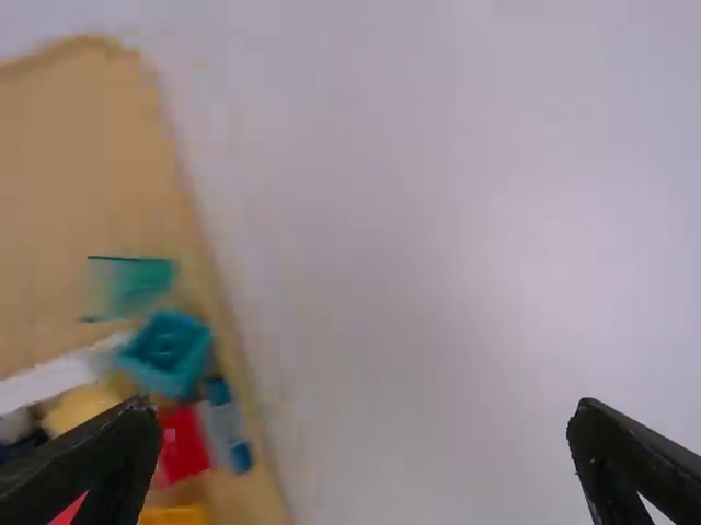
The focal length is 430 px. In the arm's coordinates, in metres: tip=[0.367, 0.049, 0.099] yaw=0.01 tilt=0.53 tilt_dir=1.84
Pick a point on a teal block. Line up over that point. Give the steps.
Teal block: pixel (167, 353)
Going straight down, the gripper lands at: (398, 346)
Error right in the image ≈ -0.110 m
Error up in the image ≈ -0.001 m
Image right, in the arm's axes = (cos(yaw), sin(yaw)) = (cos(0.01), sin(0.01)) = (1.000, 0.010)
Image up, in the arm's axes = (-sin(yaw), cos(yaw)) = (-0.010, 1.000)
Move = error right × image right + error up × image up = -0.110 × (1.000, 0.010) + (-0.001) × (-0.010, 1.000) = (-0.110, -0.002) m
New position = tip + move = (0.367, 0.049) + (-0.110, -0.002) = (0.257, 0.047) m
Length of the move = √((-0.110)² + (-0.002)²) = 0.110 m
Lined up before moving (within 0.02 m)? 0.110 ≥ 0.02, so no
